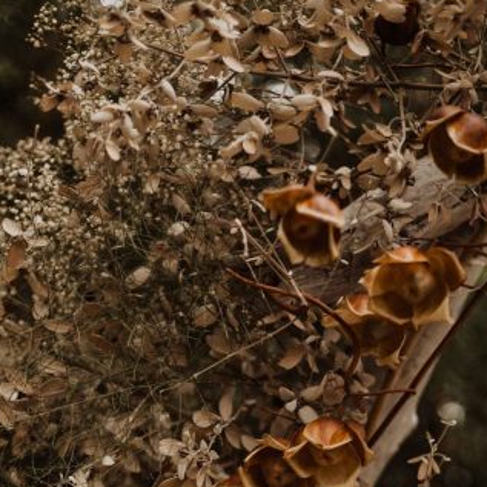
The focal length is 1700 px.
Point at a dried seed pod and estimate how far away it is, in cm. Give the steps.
Location: (414, 284)
Edge pixels: (369, 295), (464, 272)
Apparent span = √((464 − 369)² + (295 − 272)²) = 98 px
Actual span ≈ 4.5 cm
Distance = focal length × actual span / apparent span = 1700 × 4.5 / 98 = 78.1 cm
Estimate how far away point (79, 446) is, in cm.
95.1
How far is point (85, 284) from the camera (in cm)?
93.1
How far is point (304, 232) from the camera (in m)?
0.762
